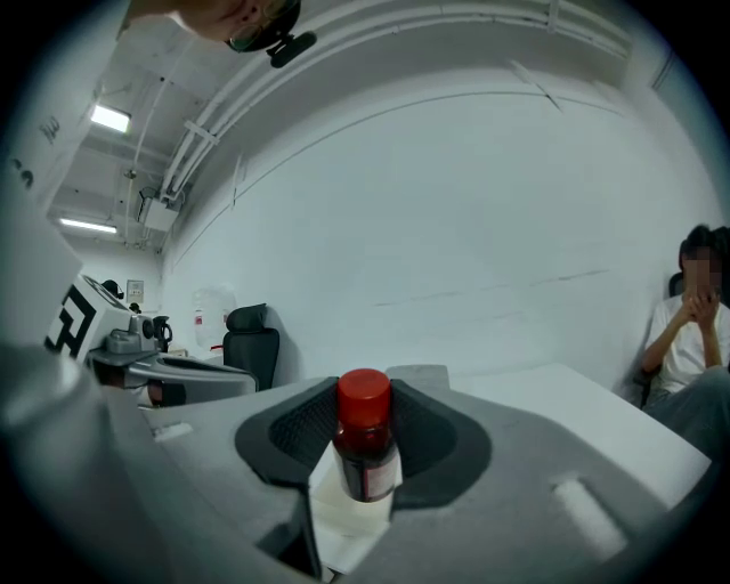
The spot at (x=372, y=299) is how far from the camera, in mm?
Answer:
719 mm.
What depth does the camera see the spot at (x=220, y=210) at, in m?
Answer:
Roughly 1.313 m from the viewpoint.
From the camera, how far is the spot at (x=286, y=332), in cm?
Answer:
I'd estimate 88.4 cm.
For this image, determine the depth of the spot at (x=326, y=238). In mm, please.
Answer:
Roughly 813 mm.
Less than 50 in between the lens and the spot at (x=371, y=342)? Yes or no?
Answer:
yes
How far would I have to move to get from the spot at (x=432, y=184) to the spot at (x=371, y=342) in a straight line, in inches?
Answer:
Around 28.7 in, point to point.
